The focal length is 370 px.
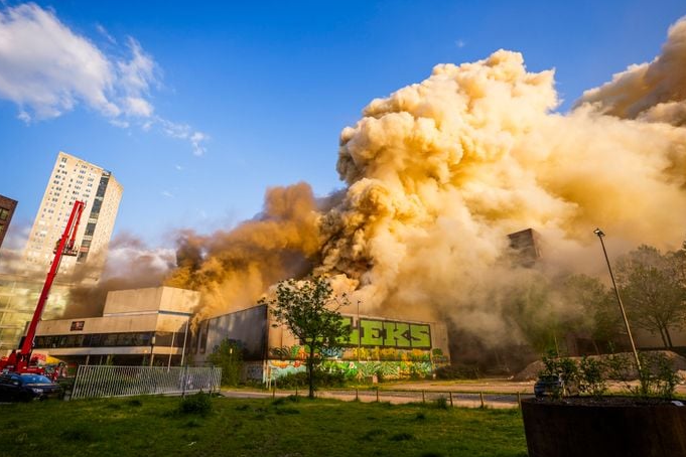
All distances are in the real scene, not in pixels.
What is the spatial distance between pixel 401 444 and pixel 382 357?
44.6 metres

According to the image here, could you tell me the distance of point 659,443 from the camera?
5097 millimetres

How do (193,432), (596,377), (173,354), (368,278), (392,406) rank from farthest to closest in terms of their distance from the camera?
1. (173,354)
2. (368,278)
3. (392,406)
4. (193,432)
5. (596,377)

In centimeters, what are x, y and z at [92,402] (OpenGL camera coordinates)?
(-1269, -884, -1901)

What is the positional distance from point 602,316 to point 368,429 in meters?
51.9

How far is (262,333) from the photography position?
1793 inches

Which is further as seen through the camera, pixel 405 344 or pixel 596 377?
pixel 405 344

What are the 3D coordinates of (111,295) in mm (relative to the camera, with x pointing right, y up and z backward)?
(-46374, -13564, -74954)

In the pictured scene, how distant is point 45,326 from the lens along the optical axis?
76087mm

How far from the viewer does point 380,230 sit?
2151 inches

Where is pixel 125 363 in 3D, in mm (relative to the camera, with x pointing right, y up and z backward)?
(-37692, -23633, -64942)

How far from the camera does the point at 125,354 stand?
65.4 metres

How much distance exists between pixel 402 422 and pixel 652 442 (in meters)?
10.1

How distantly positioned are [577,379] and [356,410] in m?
11.8

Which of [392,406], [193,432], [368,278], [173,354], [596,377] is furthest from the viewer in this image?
[173,354]

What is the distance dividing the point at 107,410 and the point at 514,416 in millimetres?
17131

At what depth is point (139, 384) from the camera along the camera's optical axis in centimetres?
2365

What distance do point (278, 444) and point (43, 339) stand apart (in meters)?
87.6

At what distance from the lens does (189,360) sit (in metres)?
63.2

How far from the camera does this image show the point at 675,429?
516 cm

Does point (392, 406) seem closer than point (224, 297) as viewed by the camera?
Yes

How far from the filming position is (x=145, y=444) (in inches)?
401

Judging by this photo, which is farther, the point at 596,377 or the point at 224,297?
the point at 224,297
